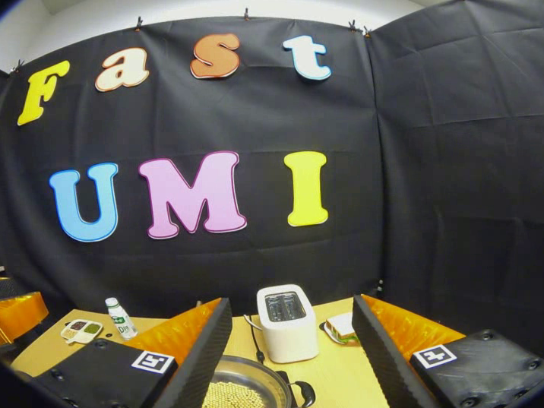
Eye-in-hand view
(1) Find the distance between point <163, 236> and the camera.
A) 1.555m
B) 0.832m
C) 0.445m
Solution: B
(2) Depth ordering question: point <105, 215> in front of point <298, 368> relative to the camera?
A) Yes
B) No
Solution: B
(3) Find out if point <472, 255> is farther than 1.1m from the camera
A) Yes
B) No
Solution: B
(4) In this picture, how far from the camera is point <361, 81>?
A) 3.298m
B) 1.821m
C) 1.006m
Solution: C
